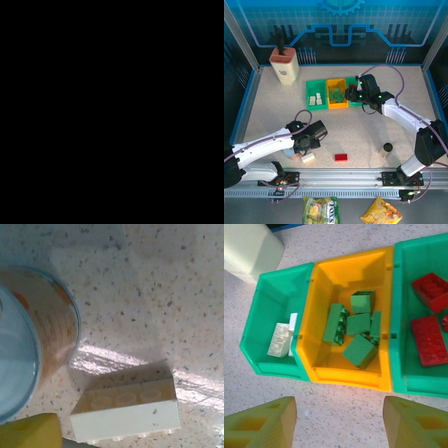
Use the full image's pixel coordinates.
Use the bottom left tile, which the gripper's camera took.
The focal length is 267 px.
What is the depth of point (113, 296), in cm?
17.0
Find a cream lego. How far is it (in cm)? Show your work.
Pixel: (126, 412)
Edges: (71, 420), (177, 404)
Size in the image = √((177 − 71)² + (420 − 404)²) = 107 px
Physical size ≈ 6.3 cm
Distance = focal length × physical size / size in the image = 267 × 6.3 / 107 = 15.7 cm
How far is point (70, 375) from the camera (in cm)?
18.3
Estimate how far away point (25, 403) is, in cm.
11.8
